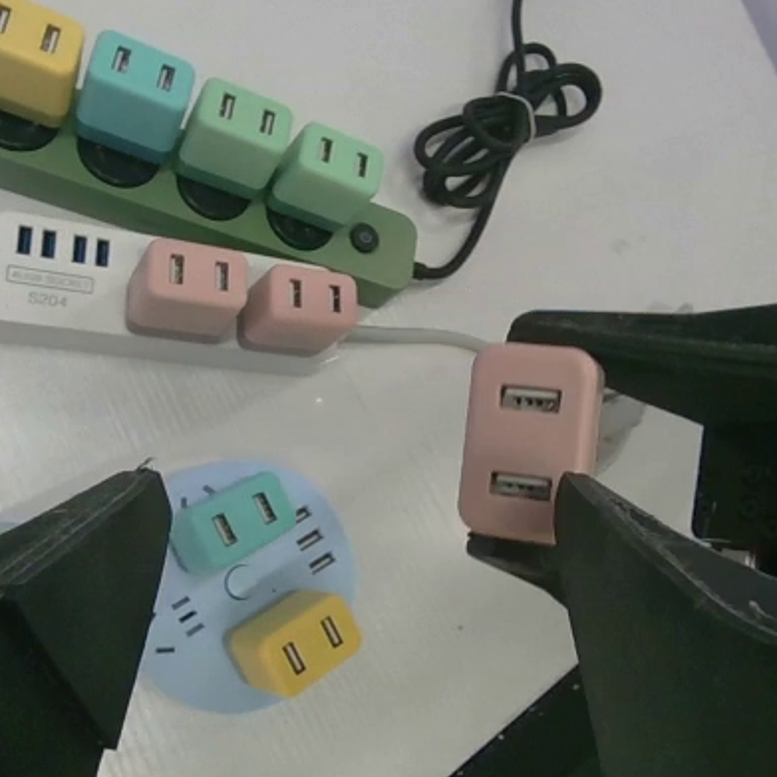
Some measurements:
Using the usual image convention with the origin at the top-left corner, which has a greater row index: the teal adapter at (134,96) or the twin pink charger at (187,289)? The twin pink charger.
If this photo were printed on thin paper and held up to a light, would the brownish-pink USB plug at (531,394) look to the right or left of the teal adapter at (134,96) when seen from the front? Right.
If both were the same real size, which would look bigger in the photo: the brownish-pink USB plug at (531,394) or the teal adapter at (134,96)? The brownish-pink USB plug.
Which of the twin pink charger at (187,289) or the teal adapter at (134,96) leaves more empty space between itself and the bottom of the image? The teal adapter.
After an up-down flip of the picture, where would the twin pink charger at (187,289) sit relative to the brownish-pink USB plug at (531,394): left or right? Left.
